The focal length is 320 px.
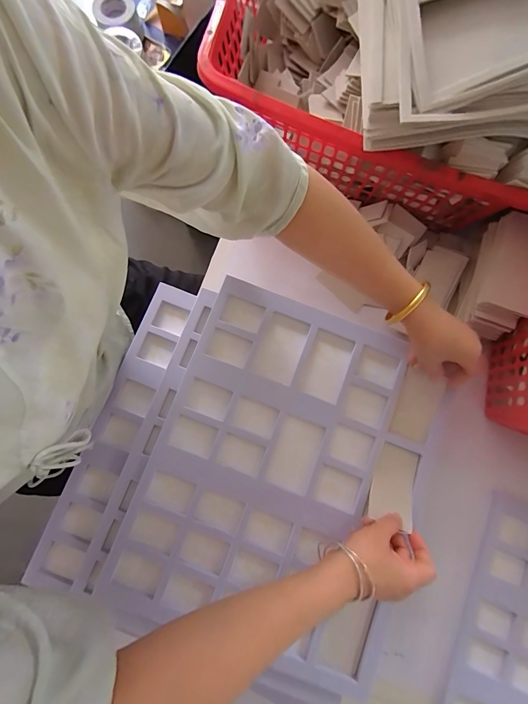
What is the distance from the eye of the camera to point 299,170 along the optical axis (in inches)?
11.59

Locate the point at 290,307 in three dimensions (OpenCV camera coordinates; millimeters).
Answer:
(36, -62, 446)

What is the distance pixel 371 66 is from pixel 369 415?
41.6 centimetres

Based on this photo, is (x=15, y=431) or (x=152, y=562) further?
(x=152, y=562)

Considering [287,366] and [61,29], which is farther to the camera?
[287,366]

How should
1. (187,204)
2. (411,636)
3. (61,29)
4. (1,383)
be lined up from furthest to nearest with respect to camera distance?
(411,636) → (187,204) → (1,383) → (61,29)

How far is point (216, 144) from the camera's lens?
9.81 inches

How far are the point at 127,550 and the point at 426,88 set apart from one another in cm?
61.1

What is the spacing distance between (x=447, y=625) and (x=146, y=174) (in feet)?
2.20

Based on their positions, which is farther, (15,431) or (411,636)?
(411,636)

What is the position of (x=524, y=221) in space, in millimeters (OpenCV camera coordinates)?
(358, -178, 442)

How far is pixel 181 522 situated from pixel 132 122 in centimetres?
40.9

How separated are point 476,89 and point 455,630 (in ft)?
2.20

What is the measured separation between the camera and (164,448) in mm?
411

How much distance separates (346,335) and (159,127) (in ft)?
1.04

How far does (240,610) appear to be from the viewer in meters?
0.29

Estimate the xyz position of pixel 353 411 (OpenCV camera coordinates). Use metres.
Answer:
(0.118, 0.079, 0.428)

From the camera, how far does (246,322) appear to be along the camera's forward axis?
441mm

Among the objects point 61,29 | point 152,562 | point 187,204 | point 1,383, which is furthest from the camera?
point 152,562

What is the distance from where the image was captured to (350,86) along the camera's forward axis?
0.43m

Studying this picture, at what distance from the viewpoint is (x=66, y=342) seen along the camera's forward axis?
0.27 metres

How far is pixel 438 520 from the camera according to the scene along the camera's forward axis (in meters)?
0.48

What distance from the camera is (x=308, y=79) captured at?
47.3 cm
